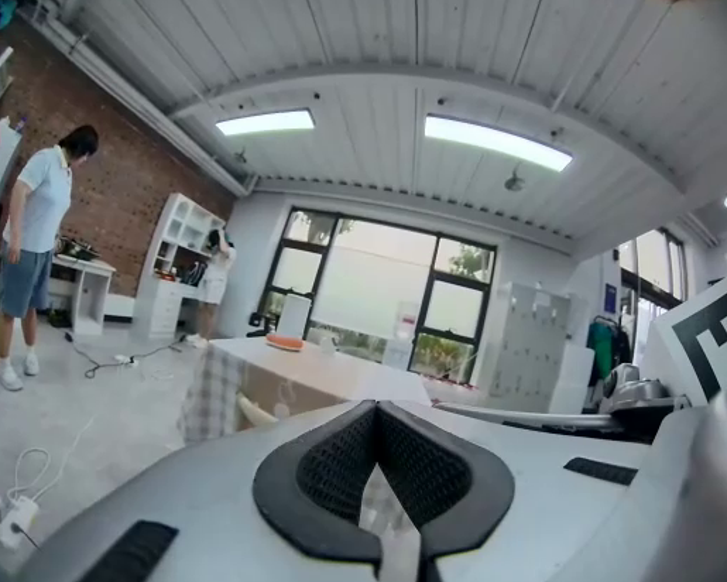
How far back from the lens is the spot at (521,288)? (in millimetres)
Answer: 2193 millimetres
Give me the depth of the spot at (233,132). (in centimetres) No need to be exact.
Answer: 185 centimetres
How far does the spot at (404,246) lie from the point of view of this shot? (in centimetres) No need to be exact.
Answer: 329 centimetres
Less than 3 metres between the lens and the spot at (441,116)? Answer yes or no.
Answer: Yes
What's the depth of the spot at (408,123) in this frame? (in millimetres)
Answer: 1774 millimetres
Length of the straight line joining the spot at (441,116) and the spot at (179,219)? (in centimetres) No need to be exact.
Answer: 341 centimetres
